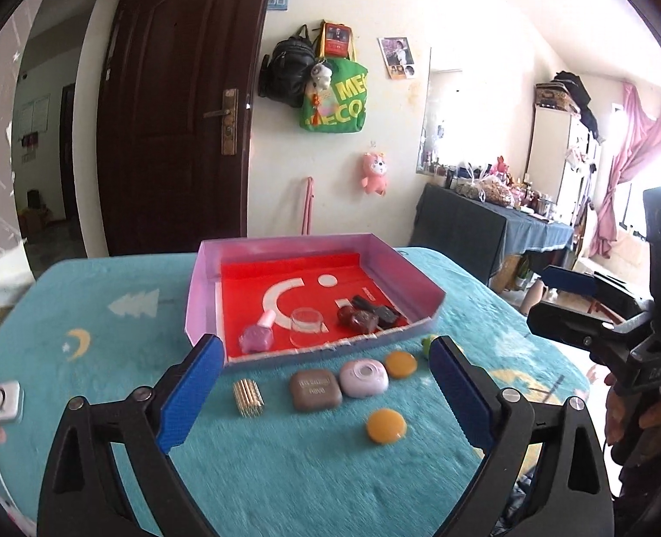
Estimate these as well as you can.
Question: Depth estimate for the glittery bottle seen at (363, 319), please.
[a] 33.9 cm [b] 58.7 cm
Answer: a

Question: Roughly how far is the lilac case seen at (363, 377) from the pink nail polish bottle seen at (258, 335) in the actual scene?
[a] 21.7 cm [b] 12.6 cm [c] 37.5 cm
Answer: b

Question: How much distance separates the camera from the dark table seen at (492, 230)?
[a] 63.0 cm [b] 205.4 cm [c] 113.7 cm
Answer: c

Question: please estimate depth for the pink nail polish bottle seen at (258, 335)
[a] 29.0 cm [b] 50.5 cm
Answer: a

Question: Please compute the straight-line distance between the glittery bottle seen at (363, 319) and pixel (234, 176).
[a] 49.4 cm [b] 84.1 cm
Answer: b

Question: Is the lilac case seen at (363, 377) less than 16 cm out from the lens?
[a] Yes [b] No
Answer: b

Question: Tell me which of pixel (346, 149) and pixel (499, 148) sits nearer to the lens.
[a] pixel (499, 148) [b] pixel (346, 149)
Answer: b

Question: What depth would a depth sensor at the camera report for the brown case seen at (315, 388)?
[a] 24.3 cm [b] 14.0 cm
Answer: a

